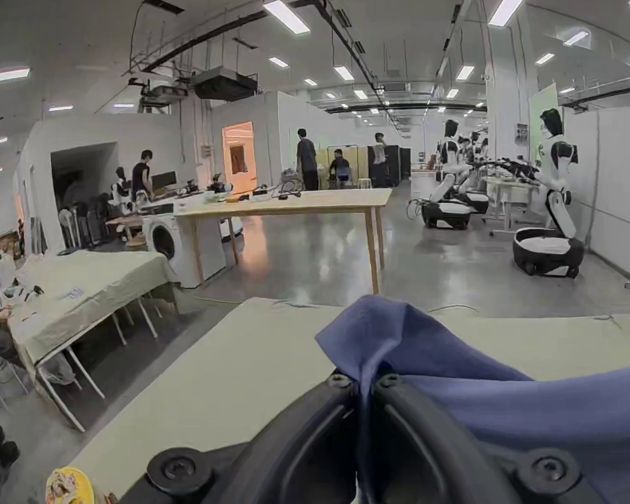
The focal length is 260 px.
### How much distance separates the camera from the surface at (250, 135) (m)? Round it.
6.74m.

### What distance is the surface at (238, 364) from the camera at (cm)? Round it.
76cm.

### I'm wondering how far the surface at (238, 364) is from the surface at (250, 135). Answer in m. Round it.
7.15m.

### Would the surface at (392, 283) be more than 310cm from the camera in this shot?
No.

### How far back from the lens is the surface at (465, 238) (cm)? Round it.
293cm.

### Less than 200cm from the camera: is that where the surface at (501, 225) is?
No.

